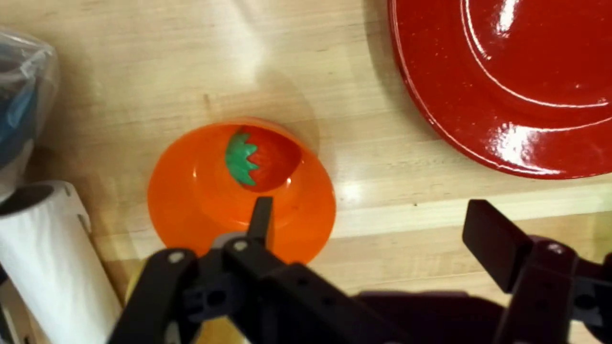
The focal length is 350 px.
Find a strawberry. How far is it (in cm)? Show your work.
Position in the image: (269, 160)
Endpoints: (228, 141), (290, 176)
Size in the image = √((290 - 228)² + (176 - 141)²) = 71 px
Actual size ≈ 5.0 cm
Distance = focal length × actual size / size in the image = 350 × 5.0 / 71 = 24.6 cm
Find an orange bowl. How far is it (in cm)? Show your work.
Position in the image: (191, 176)
Endpoints: (149, 179), (335, 196)
Size in the image = √((335 - 149)² + (196 - 179)²) = 187 px
Actual size ≈ 12.0 cm
Distance = focal length × actual size / size in the image = 350 × 12.0 / 187 = 22.5 cm
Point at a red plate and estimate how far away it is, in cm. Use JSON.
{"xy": [431, 108], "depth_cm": 21.6}
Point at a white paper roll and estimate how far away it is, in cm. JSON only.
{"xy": [60, 267], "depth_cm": 24.4}
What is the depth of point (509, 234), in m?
0.126
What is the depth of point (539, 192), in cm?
27.4
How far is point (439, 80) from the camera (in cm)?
21.3
